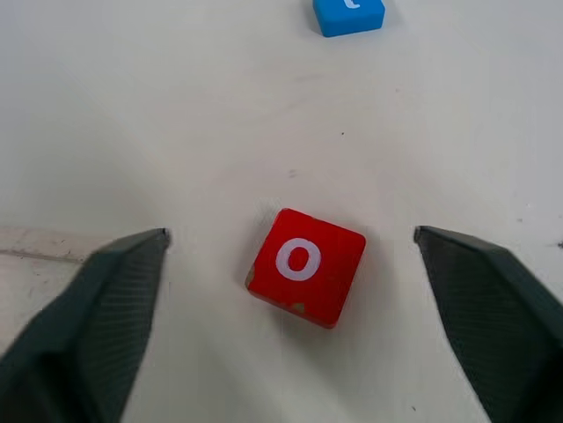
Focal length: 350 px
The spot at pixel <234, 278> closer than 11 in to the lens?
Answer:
yes
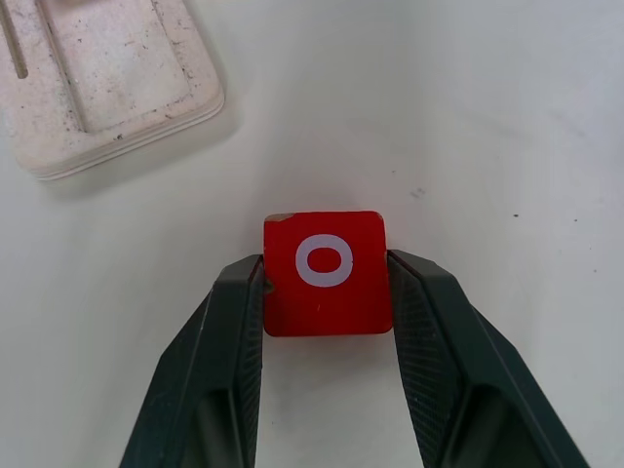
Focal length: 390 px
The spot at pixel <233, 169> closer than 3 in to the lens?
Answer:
no
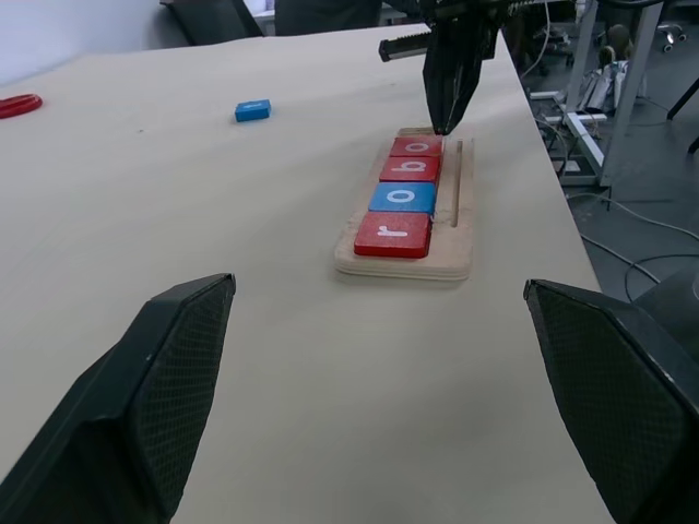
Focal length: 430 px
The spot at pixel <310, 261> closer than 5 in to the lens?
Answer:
no
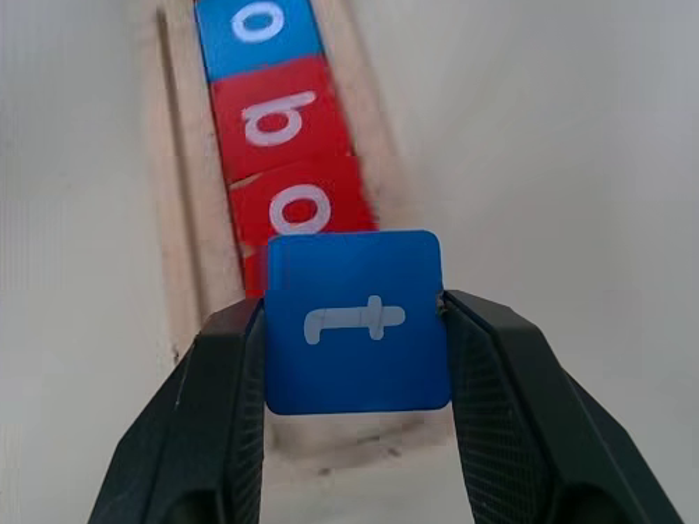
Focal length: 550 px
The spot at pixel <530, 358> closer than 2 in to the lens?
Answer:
no
